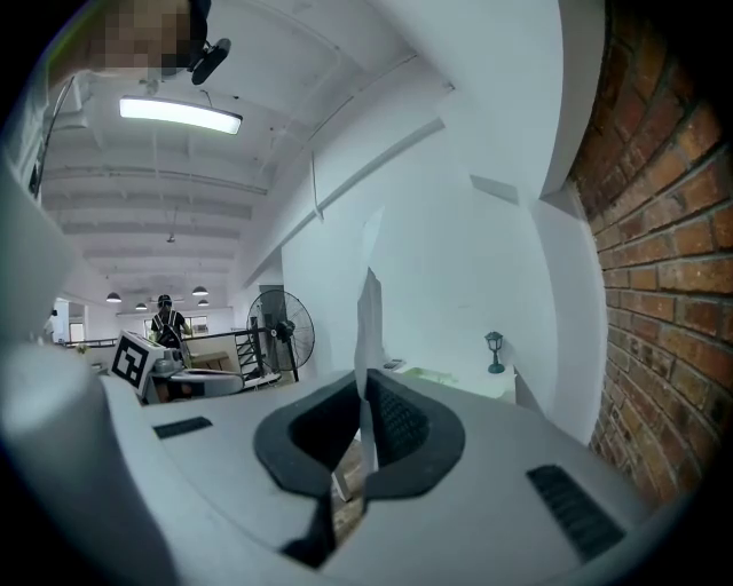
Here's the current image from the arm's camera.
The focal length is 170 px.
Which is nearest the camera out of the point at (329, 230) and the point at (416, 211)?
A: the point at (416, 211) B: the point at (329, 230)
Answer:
A
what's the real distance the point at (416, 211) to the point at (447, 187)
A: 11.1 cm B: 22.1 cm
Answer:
B
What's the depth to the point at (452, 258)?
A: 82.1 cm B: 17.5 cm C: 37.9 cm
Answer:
A
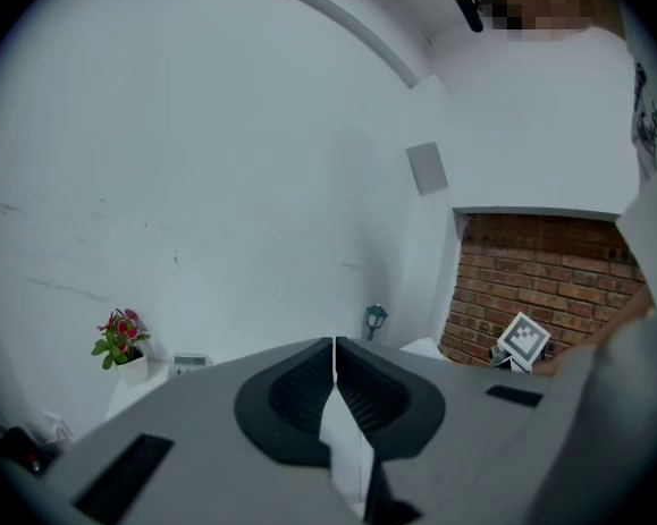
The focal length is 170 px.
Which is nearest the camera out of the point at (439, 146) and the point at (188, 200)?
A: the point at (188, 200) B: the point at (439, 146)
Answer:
A
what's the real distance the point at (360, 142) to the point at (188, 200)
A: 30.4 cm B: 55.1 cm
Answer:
B
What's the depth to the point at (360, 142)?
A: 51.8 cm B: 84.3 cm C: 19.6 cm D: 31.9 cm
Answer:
A
